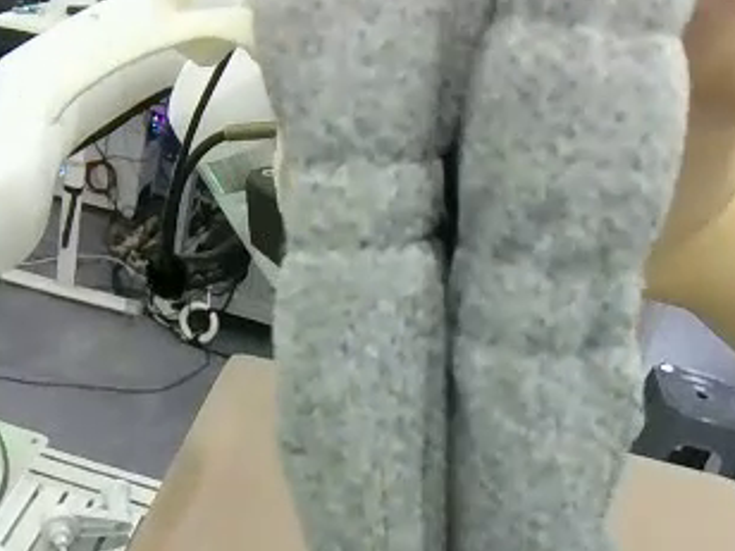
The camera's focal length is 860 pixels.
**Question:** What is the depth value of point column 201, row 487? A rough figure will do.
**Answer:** 0.7 m.

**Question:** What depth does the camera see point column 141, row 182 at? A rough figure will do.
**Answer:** 3.0 m.

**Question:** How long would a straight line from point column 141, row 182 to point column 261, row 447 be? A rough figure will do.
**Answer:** 2.4 m.

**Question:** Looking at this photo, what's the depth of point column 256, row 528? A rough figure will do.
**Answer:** 0.7 m.

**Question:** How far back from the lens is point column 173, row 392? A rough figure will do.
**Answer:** 2.3 m.

